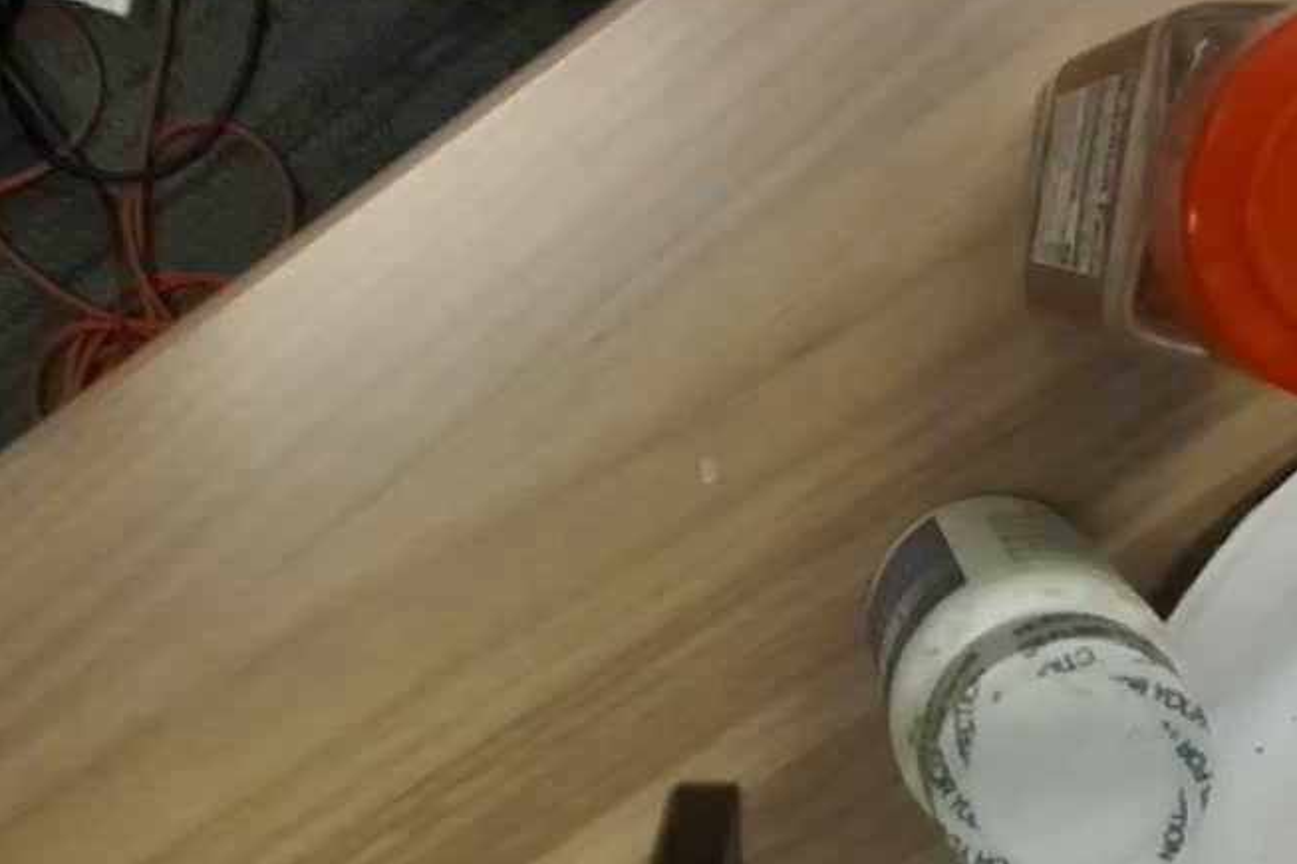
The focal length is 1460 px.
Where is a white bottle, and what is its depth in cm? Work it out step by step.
Position in the image: (1043, 710)
Endpoints: (897, 762), (1164, 637)
Apparent size = sqrt((1164 - 897)^2 + (762 - 637)^2) = 295 px
Physical size ≈ 4.1 cm
Depth = focal length * physical size / apparent size = 1460 * 4.1 / 295 = 20.3 cm
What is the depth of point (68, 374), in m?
1.31
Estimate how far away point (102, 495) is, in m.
0.26
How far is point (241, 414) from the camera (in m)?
0.26
